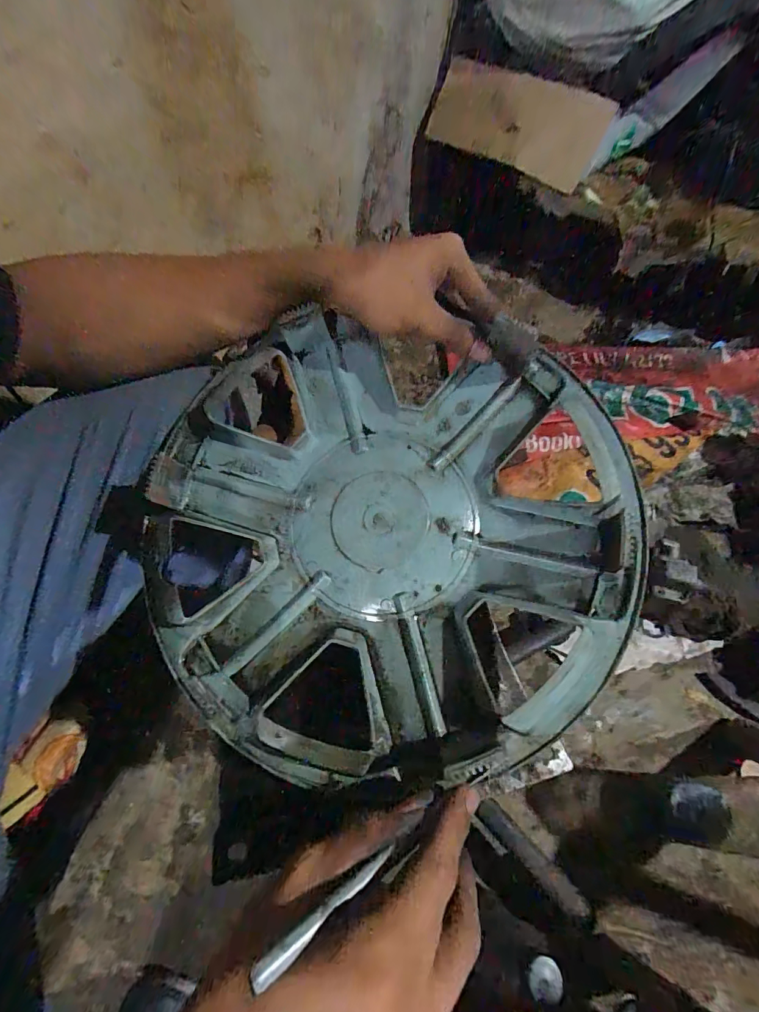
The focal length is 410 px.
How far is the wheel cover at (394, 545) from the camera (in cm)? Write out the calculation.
Endpoints: (142, 545), (646, 545)
Real size ≈ 37.1 cm
Apparent size = 646 - 142 = 504 px
Depth = focal length × real size / apparent size = 410 × 37.1 / 504 = 30.2 cm
